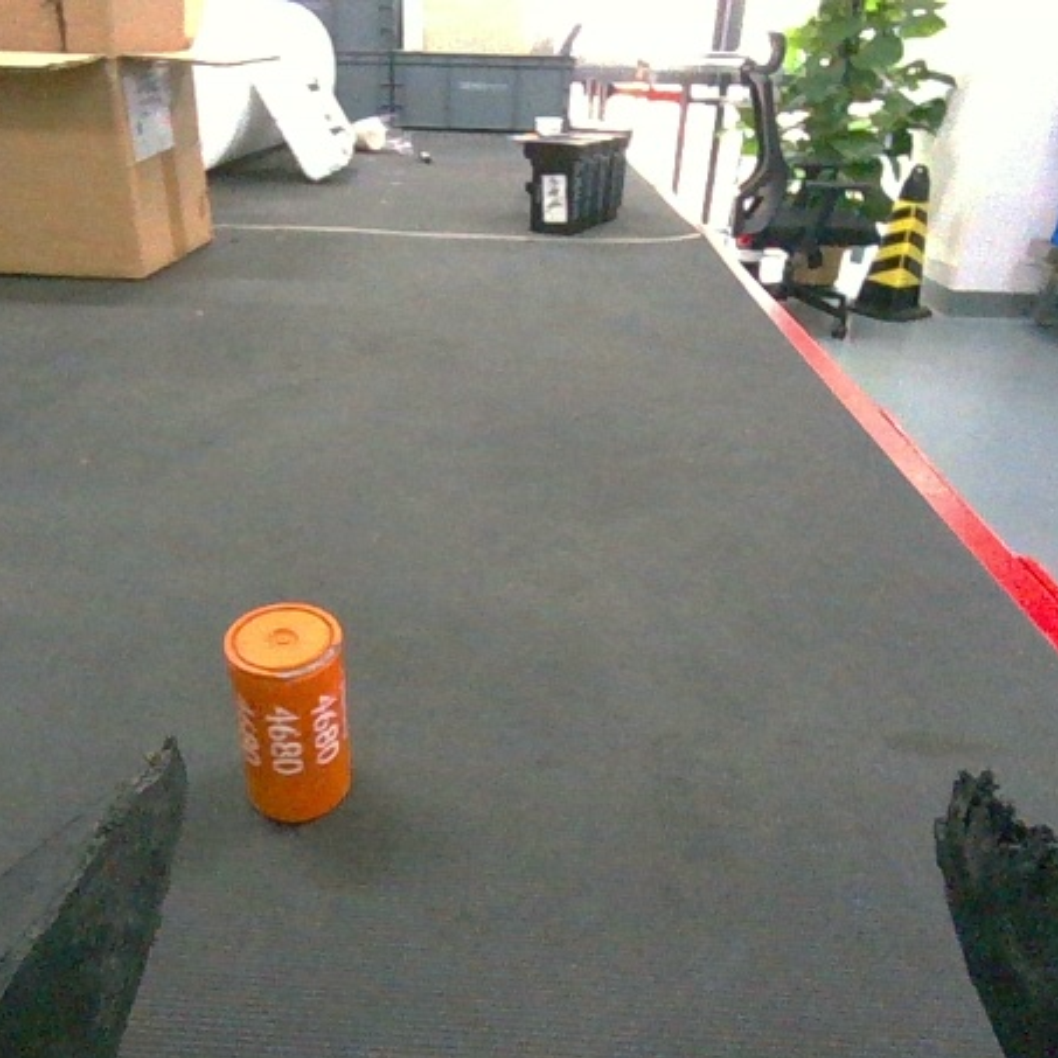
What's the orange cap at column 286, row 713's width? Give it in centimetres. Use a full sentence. In reality, the orange cap at column 286, row 713 is 4.3 cm wide.
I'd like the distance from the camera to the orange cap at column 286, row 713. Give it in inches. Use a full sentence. In this image, the depth of the orange cap at column 286, row 713 is roughly 14.1 in.
